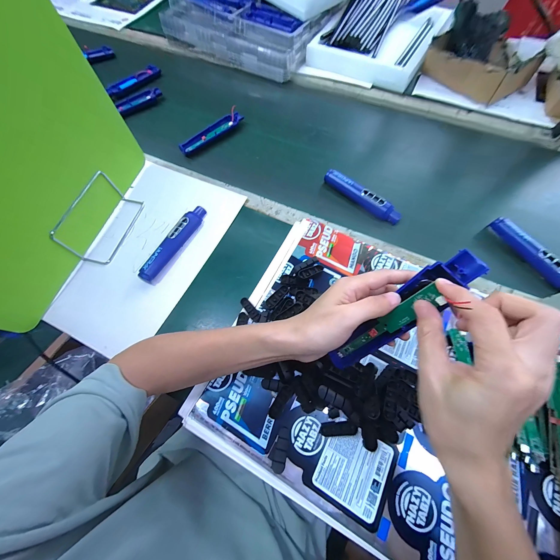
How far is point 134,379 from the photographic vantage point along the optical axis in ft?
0.917

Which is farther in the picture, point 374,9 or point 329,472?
point 374,9

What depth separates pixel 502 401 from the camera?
0.507 ft

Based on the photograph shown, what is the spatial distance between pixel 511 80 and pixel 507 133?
4.32 inches

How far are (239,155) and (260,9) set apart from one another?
1.431 feet

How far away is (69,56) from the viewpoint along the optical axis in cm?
32.1

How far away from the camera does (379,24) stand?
0.659 meters

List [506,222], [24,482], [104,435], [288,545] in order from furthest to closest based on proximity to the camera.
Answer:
[506,222] > [288,545] > [104,435] > [24,482]

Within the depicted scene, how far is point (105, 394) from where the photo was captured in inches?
10.31

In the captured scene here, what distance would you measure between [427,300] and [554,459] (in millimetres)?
292

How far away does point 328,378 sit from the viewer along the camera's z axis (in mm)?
322

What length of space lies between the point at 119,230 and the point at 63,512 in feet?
1.369

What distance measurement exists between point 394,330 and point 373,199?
12.35 inches

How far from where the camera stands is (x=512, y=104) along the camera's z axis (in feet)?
1.927

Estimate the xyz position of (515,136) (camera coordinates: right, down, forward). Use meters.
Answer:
(0.555, -0.339, 0.564)

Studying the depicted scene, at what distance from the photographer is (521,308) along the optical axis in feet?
0.556

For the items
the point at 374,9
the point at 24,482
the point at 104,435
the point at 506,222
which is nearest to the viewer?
the point at 24,482

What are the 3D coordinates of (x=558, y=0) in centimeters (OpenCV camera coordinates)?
(76.7, -76.9, 65.8)

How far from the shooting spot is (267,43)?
62.7 centimetres

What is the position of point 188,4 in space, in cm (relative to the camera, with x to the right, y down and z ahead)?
(-26.4, -79.3, 68.9)

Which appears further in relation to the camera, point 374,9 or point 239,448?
point 374,9

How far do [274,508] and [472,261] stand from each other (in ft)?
1.490

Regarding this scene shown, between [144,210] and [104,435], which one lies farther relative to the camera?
[144,210]
